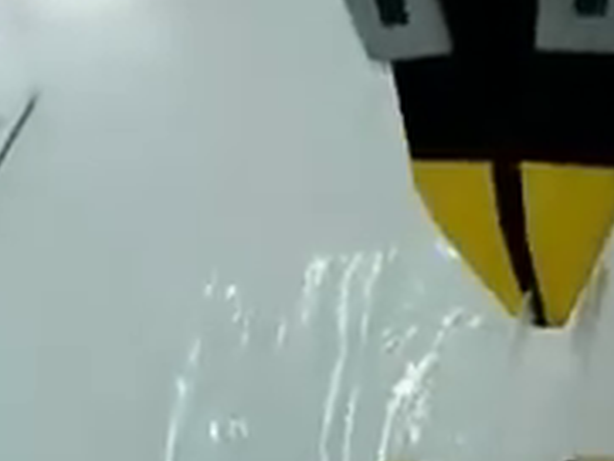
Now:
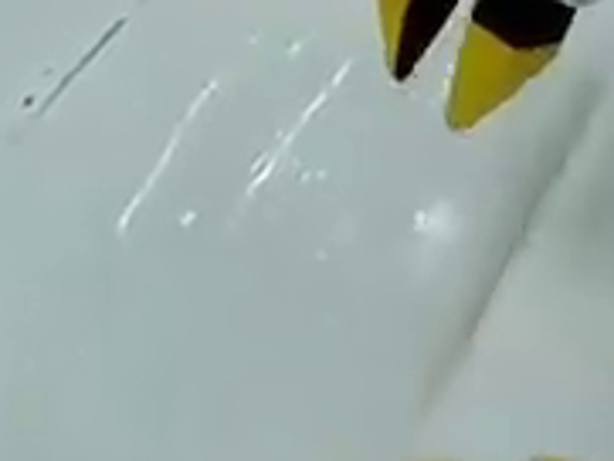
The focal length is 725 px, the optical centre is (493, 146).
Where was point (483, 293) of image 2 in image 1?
out of view
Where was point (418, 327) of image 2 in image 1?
out of view
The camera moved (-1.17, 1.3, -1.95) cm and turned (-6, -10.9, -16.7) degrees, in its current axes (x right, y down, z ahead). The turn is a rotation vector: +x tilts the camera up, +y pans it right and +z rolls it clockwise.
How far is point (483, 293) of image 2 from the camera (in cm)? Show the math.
Match in image 1: out of view, so can't triangulate
Estimated depth: about 26.2 cm
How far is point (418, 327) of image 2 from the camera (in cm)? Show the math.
Match in image 1: out of view, so can't triangulate
Estimated depth: about 26.1 cm
